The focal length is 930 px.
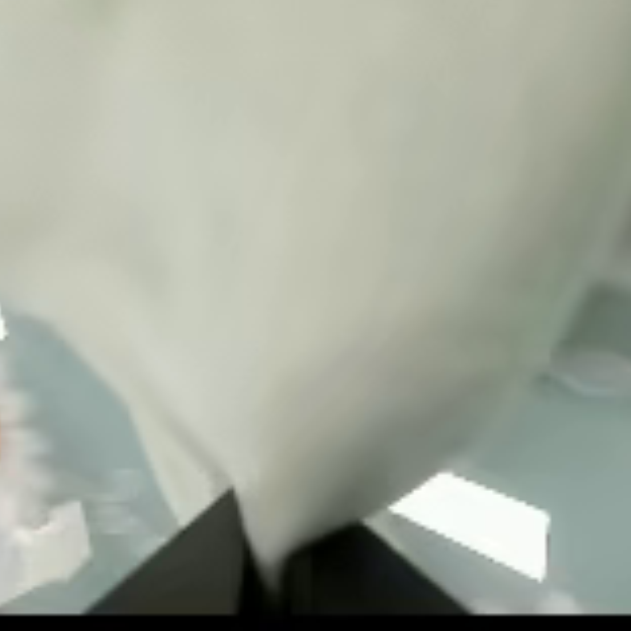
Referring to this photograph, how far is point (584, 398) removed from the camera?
0.191 meters

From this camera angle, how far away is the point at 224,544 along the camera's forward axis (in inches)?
6.15

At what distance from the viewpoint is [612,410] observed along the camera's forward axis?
7.54 inches

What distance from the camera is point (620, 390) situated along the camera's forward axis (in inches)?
7.28

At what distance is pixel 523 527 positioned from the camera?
225mm

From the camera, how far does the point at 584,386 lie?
18.9 cm

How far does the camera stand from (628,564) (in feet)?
0.681

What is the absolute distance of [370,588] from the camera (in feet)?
0.454

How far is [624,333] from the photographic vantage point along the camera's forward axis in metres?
0.179
